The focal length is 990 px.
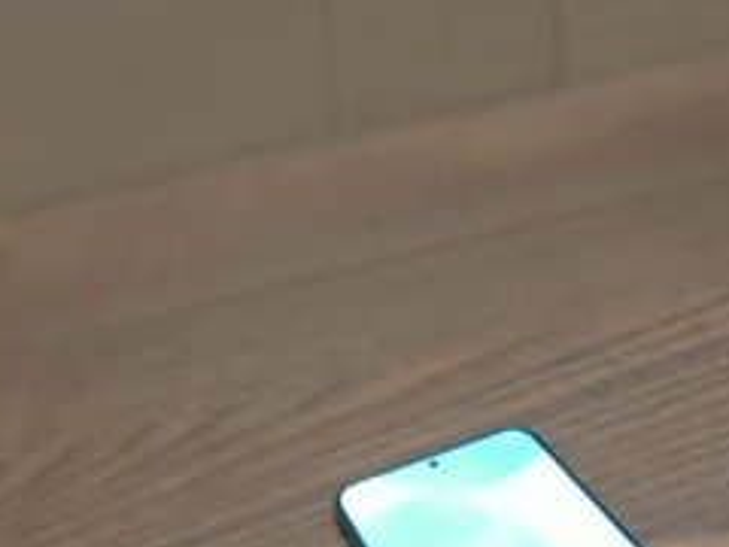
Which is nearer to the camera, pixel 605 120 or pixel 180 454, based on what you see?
pixel 180 454

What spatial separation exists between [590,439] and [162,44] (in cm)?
34.3

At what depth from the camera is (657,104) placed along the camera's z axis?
23.80 inches

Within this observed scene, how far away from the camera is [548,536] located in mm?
313

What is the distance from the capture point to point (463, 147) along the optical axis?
58.8 centimetres

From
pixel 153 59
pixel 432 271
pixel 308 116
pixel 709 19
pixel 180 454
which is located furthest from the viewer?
pixel 709 19

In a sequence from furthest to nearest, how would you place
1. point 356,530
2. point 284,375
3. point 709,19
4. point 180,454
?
point 709,19 > point 284,375 > point 180,454 > point 356,530

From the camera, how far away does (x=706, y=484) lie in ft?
1.115

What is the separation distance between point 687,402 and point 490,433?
2.80 inches

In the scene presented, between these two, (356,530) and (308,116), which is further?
(308,116)

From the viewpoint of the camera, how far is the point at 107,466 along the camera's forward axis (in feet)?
1.227

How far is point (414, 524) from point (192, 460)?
0.095 m

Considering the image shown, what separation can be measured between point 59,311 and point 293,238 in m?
0.126

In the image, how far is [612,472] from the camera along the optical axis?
349mm

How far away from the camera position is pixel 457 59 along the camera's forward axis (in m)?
0.626

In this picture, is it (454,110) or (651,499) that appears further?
(454,110)

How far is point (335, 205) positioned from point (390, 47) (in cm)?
12.3

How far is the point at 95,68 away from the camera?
22.15 inches

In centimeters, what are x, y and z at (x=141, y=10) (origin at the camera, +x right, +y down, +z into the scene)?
(-12.9, -15.1, 55.6)

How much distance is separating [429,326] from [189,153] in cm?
23.6

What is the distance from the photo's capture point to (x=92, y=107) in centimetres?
57.1

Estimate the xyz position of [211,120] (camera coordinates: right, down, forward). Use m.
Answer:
(-0.095, -0.093, 0.596)

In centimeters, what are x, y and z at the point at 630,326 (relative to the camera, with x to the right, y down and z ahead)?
(10.5, 2.2, 41.9)
